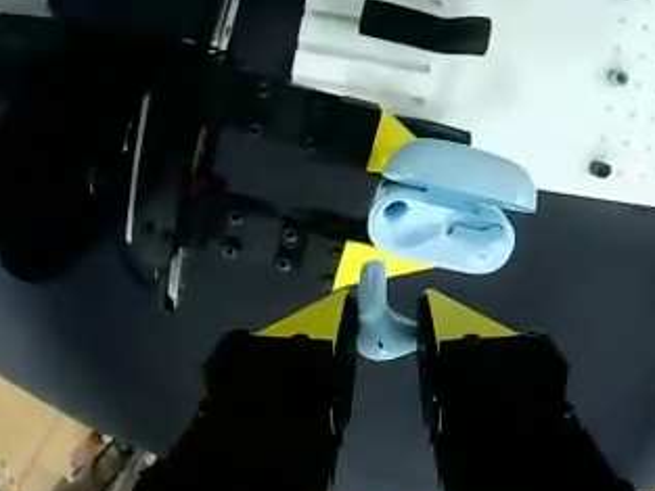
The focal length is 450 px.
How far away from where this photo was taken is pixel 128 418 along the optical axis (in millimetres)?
373

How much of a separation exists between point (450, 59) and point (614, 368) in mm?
282

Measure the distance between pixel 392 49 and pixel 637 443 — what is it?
0.435 metres

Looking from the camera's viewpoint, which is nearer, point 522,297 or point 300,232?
point 300,232

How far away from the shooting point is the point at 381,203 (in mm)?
139

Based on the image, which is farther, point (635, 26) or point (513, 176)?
point (635, 26)

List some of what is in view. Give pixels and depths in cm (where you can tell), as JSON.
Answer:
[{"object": "case", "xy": [446, 214], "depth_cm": 13.9}, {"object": "pale-blue earbud", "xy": [377, 320]}]

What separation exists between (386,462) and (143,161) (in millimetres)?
323

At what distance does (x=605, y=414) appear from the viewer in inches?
12.71

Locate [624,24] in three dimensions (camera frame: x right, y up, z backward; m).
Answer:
(0.187, 0.133, -0.208)

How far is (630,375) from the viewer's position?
30.6 centimetres

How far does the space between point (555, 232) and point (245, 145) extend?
20.8cm

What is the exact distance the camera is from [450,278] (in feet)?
0.934

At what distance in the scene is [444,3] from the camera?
0.219 metres

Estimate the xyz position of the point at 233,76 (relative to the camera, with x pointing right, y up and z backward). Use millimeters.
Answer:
(-32, 53, -135)

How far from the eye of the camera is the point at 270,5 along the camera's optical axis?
0.236 metres

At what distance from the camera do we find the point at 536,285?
11.07 inches

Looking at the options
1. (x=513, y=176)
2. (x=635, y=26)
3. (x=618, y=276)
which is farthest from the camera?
(x=618, y=276)
